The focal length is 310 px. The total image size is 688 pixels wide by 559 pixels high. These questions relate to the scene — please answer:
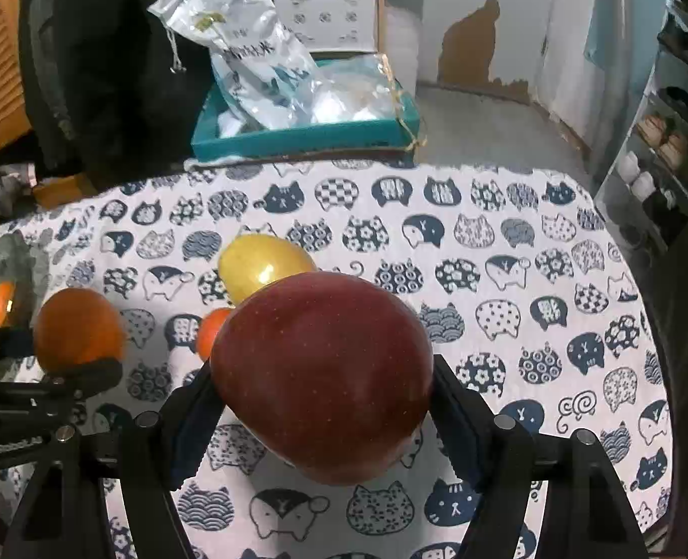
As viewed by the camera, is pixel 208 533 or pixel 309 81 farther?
pixel 309 81

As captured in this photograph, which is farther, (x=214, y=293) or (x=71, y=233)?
(x=71, y=233)

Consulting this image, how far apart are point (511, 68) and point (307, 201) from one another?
5.437ft

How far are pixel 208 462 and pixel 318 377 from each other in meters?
0.160

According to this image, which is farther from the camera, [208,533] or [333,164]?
[333,164]

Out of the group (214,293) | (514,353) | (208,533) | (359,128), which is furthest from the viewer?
(359,128)

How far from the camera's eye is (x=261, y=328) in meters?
0.085

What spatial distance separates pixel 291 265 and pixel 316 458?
138mm

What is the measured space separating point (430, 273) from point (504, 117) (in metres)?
1.406

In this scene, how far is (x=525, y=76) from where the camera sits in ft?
3.943

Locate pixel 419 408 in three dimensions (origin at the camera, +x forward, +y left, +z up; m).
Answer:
(0.088, -0.024, -0.039)

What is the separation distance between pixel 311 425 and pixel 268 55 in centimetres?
57.9

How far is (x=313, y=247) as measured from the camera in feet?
0.887

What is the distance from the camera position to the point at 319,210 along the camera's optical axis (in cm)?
28.4

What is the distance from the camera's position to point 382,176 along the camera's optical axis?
0.957 ft

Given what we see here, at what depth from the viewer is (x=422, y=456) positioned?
17.5 cm

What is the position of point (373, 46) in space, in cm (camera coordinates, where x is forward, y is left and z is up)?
(54.1, -7.3, 51.2)

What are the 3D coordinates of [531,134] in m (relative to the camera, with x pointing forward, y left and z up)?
(1.121, -0.870, 0.656)

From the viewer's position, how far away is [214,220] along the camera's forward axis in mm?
278

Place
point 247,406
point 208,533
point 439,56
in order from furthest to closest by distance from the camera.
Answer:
1. point 439,56
2. point 208,533
3. point 247,406

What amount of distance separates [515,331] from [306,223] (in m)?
0.206

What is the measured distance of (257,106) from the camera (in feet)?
1.435

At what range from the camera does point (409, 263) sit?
0.861ft
